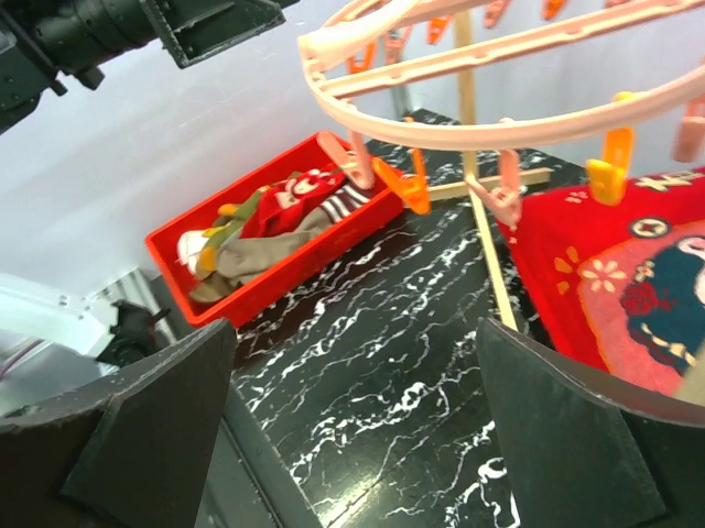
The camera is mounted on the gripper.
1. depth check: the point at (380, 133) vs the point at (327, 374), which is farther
point at (327, 374)
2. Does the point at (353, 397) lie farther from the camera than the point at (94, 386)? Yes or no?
yes
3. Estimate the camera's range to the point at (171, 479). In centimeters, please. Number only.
9.8
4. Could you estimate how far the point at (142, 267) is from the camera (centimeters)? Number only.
90.0
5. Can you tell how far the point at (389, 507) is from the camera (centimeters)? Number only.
48.6
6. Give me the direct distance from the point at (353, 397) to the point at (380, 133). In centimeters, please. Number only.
39.6
